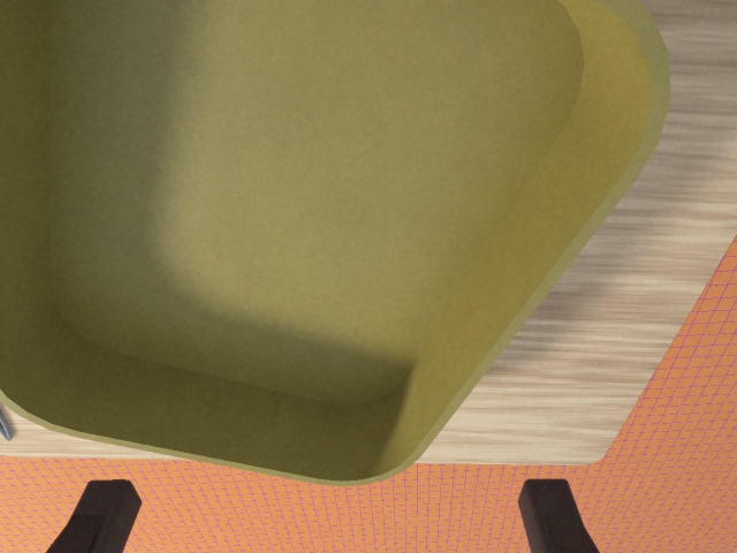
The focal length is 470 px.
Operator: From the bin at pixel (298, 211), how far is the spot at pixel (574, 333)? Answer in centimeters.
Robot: Approximately 19.9 centimeters.
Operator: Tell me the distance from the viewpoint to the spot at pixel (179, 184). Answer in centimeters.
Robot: Approximately 24.3 centimeters.
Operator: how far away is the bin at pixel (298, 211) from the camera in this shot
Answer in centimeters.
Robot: Approximately 25.3 centimeters.
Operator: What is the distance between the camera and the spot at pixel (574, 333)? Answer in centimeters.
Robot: Approximately 31.4 centimeters.
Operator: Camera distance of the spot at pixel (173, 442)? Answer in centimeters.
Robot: Approximately 28.0 centimeters.
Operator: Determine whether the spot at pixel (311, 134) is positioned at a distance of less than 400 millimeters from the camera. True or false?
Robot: True.
